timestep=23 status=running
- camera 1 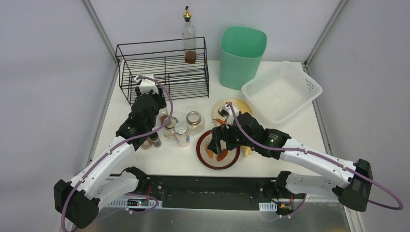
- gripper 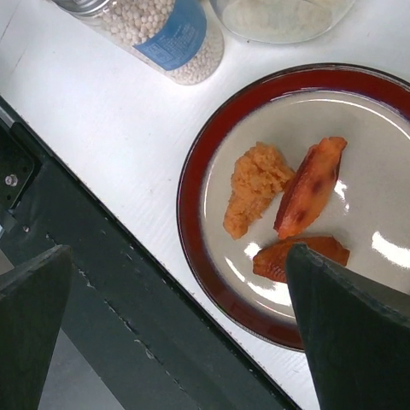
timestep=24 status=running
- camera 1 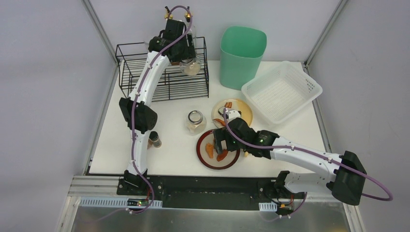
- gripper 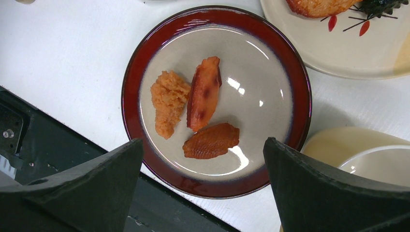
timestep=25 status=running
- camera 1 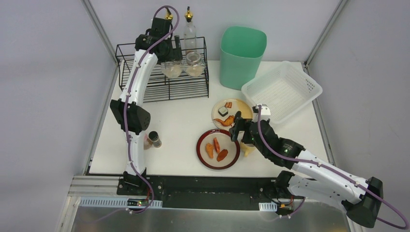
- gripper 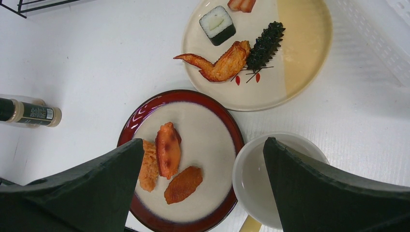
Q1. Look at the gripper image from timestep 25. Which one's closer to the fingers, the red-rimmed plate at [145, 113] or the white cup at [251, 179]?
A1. Relative to the fingertips, the closer of the red-rimmed plate at [145, 113] and the white cup at [251, 179] is the white cup.

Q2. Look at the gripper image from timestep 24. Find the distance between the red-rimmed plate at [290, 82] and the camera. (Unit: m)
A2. The red-rimmed plate at [290, 82] sits 0.207 meters from the camera.

